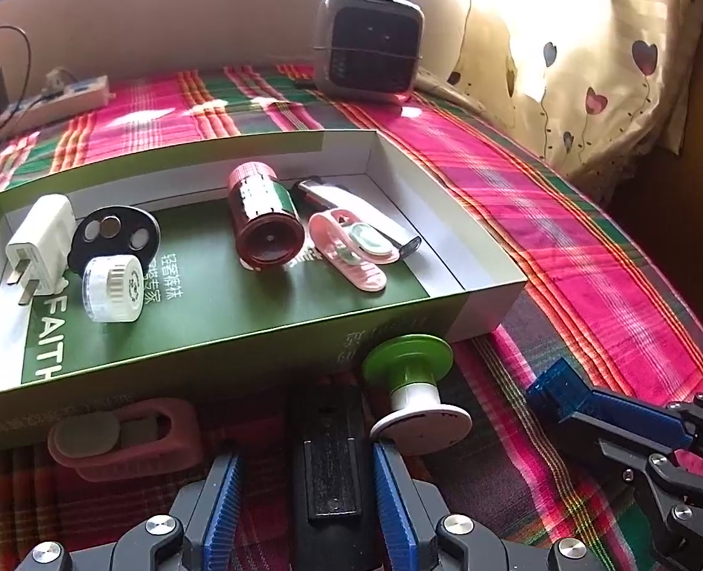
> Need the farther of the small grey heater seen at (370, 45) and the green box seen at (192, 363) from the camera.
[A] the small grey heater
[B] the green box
A
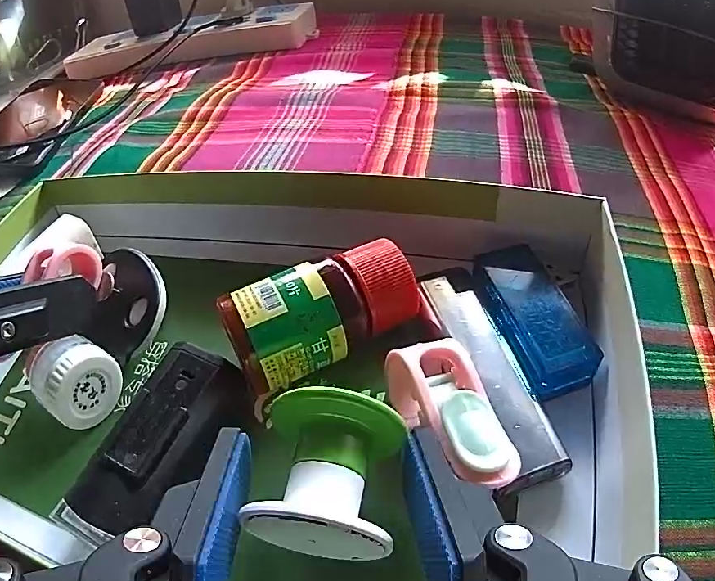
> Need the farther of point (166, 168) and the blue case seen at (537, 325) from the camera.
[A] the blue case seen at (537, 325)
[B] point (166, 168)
B
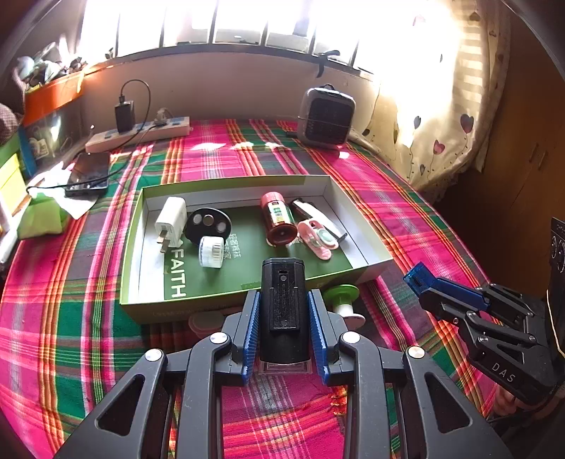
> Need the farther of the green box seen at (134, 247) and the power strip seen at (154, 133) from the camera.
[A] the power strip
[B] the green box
A
